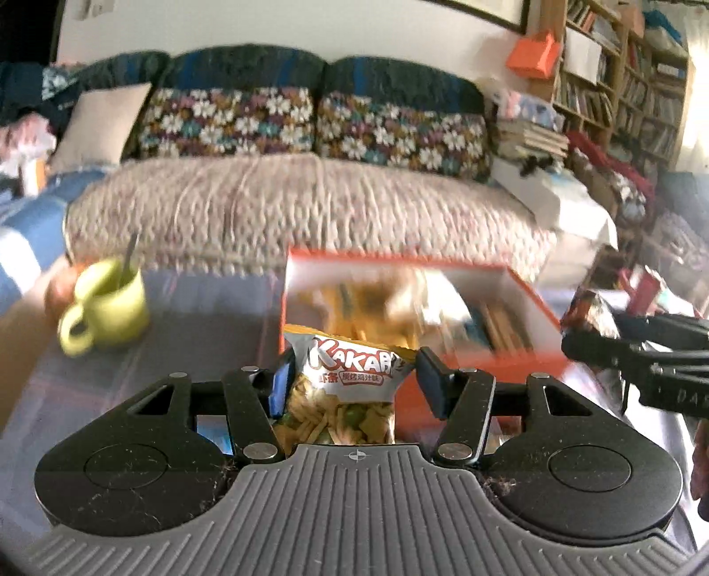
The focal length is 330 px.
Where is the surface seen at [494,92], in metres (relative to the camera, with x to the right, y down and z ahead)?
(0.634, -0.885, 1.312)

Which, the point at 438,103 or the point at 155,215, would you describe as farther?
the point at 438,103

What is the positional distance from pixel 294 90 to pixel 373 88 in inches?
13.52

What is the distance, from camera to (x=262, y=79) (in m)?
1.16

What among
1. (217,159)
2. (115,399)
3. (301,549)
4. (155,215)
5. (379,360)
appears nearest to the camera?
(301,549)

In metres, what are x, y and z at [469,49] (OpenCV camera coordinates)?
(0.600, -1.273, 1.448)

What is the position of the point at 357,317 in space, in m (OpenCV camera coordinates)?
(-0.003, 0.038, 0.318)

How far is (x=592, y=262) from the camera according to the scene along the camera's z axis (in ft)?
3.64

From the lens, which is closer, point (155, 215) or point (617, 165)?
point (155, 215)

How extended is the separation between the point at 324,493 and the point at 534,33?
2253 mm

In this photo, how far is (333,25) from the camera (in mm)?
1283

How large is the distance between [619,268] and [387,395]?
1.80m

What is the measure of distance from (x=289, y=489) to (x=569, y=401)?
78 mm

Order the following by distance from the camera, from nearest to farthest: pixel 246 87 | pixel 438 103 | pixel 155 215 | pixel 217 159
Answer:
pixel 155 215, pixel 217 159, pixel 246 87, pixel 438 103

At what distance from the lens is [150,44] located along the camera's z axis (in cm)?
111.6

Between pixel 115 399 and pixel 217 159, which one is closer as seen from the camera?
pixel 115 399

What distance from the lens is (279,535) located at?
0.127ft

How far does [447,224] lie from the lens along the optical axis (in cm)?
88.7

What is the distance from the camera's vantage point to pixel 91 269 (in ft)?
1.02

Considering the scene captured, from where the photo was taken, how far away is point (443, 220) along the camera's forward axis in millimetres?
888

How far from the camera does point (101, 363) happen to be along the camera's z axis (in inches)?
11.09

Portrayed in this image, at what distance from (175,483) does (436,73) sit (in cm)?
171.4

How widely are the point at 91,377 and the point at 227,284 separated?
238mm
